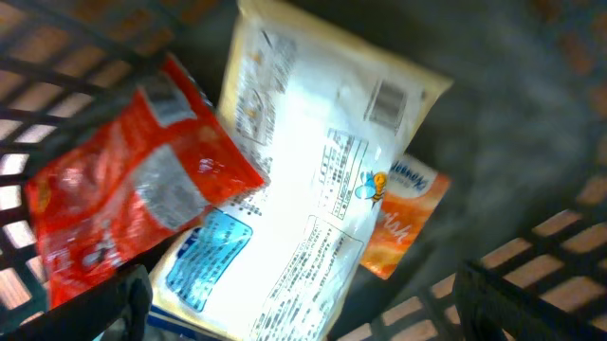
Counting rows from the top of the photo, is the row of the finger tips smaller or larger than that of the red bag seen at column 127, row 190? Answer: larger
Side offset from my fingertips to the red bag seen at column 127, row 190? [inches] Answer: left 4.1
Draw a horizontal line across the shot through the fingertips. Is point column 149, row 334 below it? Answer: yes
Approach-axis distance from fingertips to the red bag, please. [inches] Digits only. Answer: 3.4
